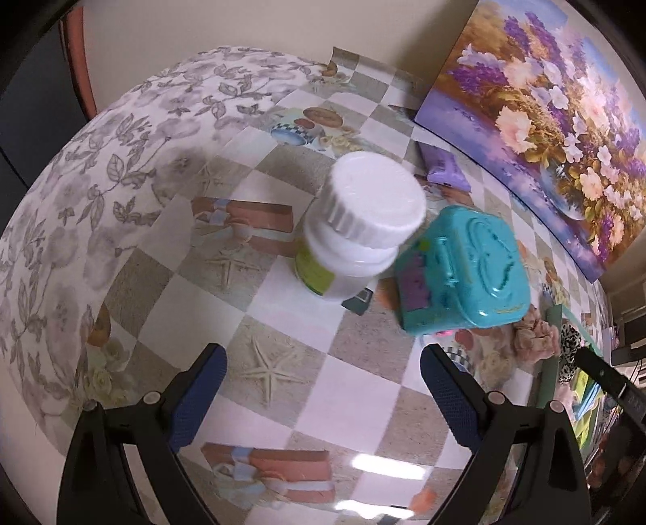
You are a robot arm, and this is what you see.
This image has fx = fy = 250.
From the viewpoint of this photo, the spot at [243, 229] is 20cm away.
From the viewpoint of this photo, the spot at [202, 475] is 12cm away.
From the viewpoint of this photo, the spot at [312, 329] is 18cm away.
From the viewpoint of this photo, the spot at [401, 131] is 30cm away.
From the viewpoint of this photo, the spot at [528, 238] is 29cm away.
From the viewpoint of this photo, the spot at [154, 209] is 18cm away.
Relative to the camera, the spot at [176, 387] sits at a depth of 7cm.
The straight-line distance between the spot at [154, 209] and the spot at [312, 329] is 18cm.
